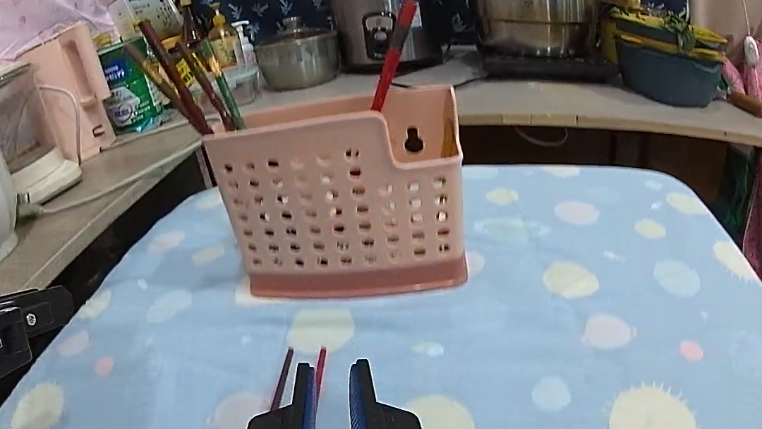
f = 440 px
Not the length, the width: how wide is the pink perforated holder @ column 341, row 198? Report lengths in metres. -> 0.179 metres.
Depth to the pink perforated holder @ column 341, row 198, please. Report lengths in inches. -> 12.1 inches.
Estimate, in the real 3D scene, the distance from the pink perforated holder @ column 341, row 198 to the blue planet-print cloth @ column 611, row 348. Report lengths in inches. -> 8.6 inches.
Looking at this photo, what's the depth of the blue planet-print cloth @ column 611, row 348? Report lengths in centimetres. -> 24.9 centimetres.
